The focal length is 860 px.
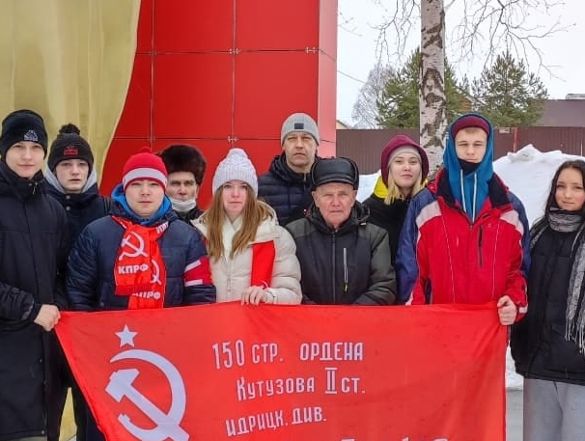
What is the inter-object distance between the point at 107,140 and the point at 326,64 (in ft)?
5.89

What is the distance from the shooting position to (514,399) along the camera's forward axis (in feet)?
23.1

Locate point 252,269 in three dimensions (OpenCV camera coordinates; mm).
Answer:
(-186, 226, 3939)

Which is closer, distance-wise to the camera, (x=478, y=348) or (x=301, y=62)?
(x=478, y=348)

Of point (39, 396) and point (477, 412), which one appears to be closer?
point (39, 396)

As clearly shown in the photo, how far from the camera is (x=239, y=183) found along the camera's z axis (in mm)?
3951

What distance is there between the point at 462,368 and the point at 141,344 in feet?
5.10

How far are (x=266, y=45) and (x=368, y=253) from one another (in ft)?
8.34

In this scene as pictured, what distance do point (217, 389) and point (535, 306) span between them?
1601mm

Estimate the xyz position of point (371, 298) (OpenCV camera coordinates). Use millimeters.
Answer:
(369, 370, 4088)

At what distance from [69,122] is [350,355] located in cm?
219

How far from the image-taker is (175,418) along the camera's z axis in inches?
142

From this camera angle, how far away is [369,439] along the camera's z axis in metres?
3.99

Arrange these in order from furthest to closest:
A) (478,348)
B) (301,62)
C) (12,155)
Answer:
1. (301,62)
2. (478,348)
3. (12,155)

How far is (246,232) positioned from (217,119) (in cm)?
249

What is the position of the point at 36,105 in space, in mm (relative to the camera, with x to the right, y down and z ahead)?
(-1421, -638, 4678)

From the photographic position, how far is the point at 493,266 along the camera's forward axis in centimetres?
414

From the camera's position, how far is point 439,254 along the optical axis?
13.8ft

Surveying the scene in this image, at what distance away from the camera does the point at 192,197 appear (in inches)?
173

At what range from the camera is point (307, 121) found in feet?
15.8

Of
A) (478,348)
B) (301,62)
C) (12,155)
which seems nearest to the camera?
(12,155)

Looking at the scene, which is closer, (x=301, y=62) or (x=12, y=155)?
(x=12, y=155)

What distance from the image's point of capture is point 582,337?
409 cm
